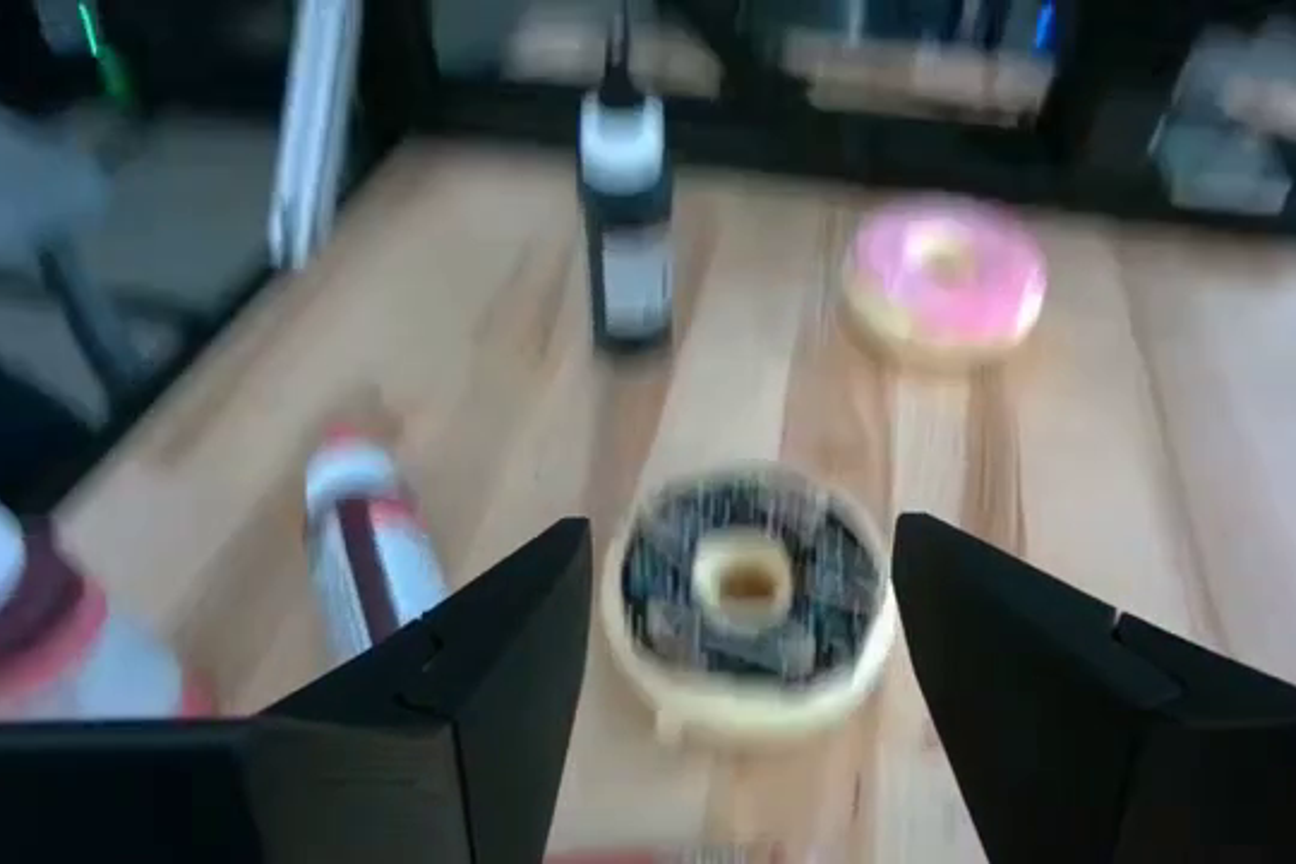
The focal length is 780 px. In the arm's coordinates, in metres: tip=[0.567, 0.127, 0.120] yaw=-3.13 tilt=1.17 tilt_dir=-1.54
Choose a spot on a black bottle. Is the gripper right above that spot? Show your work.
Black bottle: at (625, 166)
Where the gripper would land: (753, 854)
Error right in the picture ~ -0.033 m
Error up in the picture ~ 0.175 m
Picture right, in the arm's axes = (cos(yaw), sin(yaw)) = (cos(-3.13), sin(-3.13)) = (-1.000, -0.012)
Picture up, in the arm's axes = (-sin(yaw), cos(yaw)) = (0.012, -1.000)
Move = error right * picture right + error up * picture up = -0.033 * (-1.000, -0.012) + 0.175 * (0.012, -1.000) = (0.035, -0.175) m
New position = tip + move = (0.567, 0.127) + (0.035, -0.175) = (0.602, -0.048) m
Distance to move = sqrt(0.035**2 + (-0.175)**2) = 0.178 m
Lined up (within 0.02 m)? 0.178 >= 0.02, so no
